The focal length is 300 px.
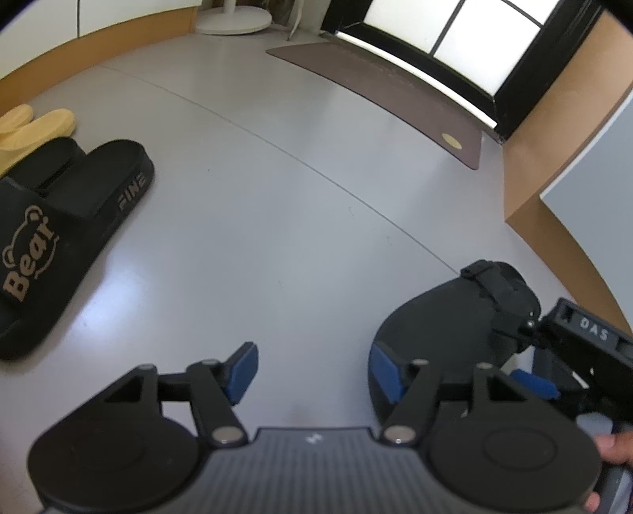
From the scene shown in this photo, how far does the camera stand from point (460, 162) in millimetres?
520

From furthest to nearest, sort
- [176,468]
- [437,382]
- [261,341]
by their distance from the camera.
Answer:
[261,341] > [437,382] > [176,468]

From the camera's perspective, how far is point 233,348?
0.219 meters

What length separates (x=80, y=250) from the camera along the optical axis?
0.619ft

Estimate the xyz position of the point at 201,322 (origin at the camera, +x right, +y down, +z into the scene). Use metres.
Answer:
(-0.091, 0.034, 0.221)

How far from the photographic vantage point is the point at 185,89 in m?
0.382

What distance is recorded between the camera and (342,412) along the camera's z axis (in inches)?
8.62

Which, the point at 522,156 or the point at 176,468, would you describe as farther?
the point at 522,156

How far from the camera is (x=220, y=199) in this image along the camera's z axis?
287 mm

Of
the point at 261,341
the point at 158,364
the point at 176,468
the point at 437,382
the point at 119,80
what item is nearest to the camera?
the point at 176,468

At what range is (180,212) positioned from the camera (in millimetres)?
265

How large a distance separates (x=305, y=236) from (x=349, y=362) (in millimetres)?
132

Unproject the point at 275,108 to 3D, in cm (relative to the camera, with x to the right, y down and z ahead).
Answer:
(-6.3, -27.5, 41.0)

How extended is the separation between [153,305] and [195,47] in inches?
25.54

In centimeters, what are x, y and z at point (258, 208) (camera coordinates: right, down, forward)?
(-5.8, -7.5, 29.7)

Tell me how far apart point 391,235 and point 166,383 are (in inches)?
11.80

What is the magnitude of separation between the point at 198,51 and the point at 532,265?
832mm

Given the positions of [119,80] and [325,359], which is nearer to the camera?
[325,359]

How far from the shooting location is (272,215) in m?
0.297

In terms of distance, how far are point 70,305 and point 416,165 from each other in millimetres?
507

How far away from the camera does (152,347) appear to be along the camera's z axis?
198mm

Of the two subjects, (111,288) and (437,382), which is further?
(111,288)

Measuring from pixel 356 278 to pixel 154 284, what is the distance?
18.9cm
